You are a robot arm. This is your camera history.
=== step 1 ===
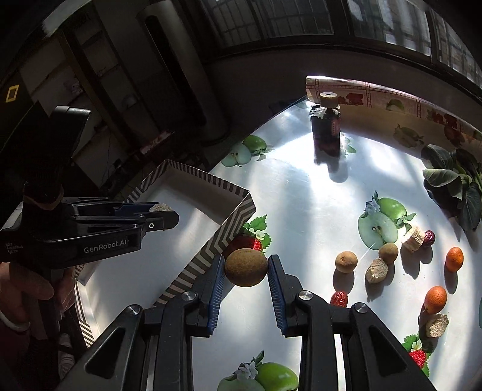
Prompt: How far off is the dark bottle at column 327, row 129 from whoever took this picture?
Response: Approximately 28.8cm.

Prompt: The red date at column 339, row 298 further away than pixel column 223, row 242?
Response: Nope.

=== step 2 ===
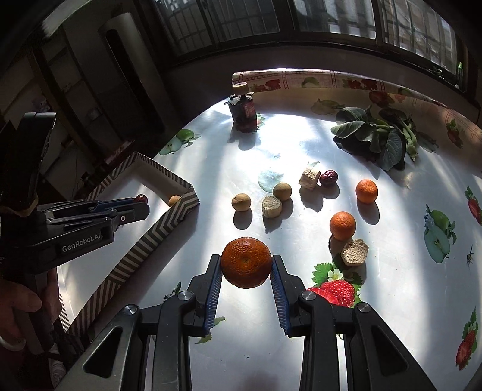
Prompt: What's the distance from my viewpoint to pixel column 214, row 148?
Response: Roughly 35.7cm from the viewpoint.

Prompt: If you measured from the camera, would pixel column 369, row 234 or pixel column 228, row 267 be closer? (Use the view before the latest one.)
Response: Pixel column 228, row 267, I think.

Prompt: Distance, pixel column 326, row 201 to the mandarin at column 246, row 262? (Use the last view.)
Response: About 16.8cm apart.

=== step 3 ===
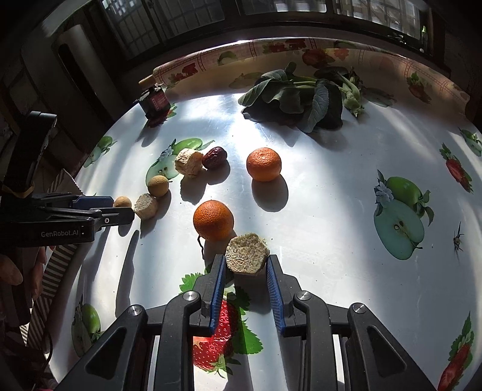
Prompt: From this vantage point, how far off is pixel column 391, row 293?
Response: I'd say 9.7cm.

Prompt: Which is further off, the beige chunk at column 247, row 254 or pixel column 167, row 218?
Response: Pixel column 167, row 218 is further.

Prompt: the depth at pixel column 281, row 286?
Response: About 8.3cm from the camera.

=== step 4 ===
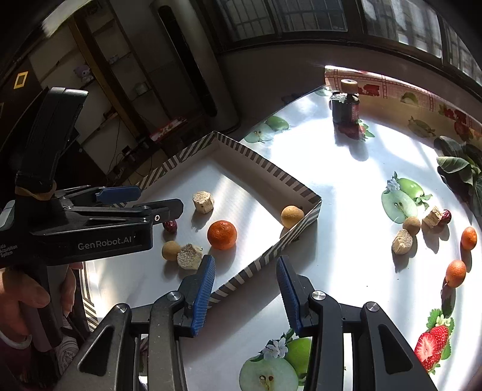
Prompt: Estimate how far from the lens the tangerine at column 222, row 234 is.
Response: It's 19.5cm away.

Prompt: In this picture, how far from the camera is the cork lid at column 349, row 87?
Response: Its depth is about 23.4cm.

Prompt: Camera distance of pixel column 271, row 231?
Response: Depth: 21.4cm.

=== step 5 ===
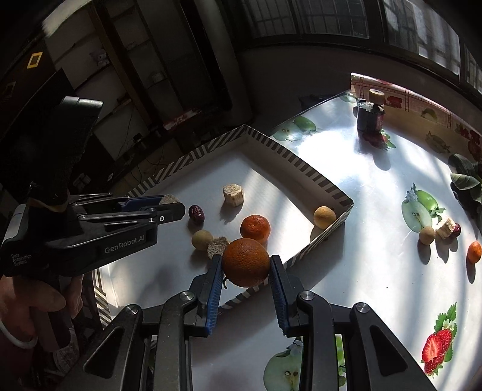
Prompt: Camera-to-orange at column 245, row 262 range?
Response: 10.6cm, roughly.

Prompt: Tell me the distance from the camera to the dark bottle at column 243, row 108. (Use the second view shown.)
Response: Estimated at 35.7cm.

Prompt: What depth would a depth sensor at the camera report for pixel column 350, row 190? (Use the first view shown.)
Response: That's 23.7cm.

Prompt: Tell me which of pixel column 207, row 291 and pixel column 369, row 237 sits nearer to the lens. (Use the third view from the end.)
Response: Pixel column 207, row 291 is closer.

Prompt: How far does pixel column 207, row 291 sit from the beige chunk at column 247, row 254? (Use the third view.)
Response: It's about 4.3cm.

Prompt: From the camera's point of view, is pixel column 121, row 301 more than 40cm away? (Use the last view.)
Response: Nope.

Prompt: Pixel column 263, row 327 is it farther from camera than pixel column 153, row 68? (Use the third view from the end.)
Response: Nope.

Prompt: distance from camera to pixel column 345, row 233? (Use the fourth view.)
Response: Roughly 18.8cm from the viewpoint.

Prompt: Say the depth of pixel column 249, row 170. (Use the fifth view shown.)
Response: It's roughly 28.2cm from the lens.

